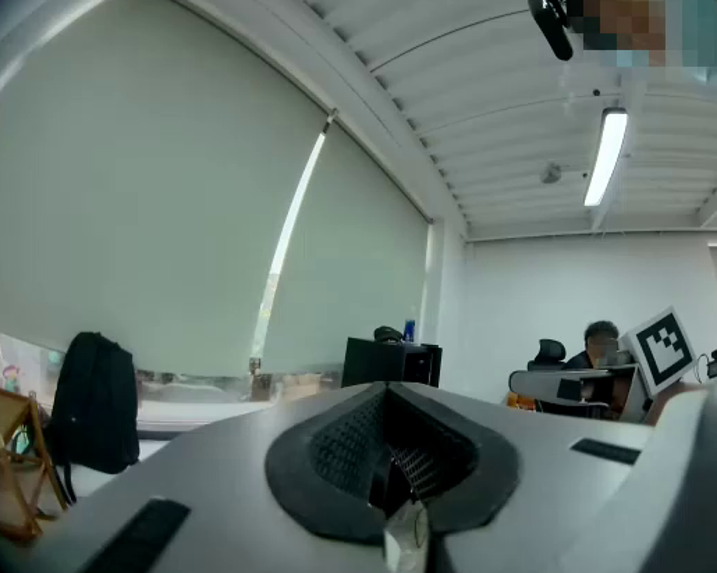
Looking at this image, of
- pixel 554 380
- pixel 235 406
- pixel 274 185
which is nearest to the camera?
pixel 554 380

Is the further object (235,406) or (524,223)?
(524,223)

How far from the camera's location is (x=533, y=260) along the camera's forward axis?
2.43 metres

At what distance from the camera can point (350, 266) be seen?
1509mm

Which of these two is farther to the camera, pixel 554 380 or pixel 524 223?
pixel 524 223

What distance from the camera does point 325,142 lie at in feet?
4.31

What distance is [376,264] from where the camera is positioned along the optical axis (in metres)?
1.74

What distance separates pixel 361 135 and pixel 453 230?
6.135 feet

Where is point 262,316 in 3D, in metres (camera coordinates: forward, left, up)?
(1.051, 0.497, -0.155)

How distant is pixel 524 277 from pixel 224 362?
3436mm

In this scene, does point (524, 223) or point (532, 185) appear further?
point (524, 223)

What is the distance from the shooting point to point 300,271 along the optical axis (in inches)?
47.51

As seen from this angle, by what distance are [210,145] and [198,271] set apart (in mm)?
606

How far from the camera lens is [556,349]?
4.102ft

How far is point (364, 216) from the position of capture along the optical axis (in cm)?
162.3

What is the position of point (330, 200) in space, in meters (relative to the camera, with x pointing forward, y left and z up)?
(1.376, 0.198, 0.584)

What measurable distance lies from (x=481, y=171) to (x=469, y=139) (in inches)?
19.09

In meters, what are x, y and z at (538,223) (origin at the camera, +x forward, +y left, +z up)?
(2.376, -2.638, 0.936)

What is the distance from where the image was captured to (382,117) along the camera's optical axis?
1418 millimetres

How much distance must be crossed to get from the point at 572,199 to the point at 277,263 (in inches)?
128.25

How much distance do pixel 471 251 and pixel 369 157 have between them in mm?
2349

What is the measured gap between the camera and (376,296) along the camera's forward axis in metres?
1.73

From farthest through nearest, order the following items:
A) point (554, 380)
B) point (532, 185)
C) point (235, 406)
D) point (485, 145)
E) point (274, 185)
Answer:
1. point (532, 185)
2. point (485, 145)
3. point (235, 406)
4. point (274, 185)
5. point (554, 380)
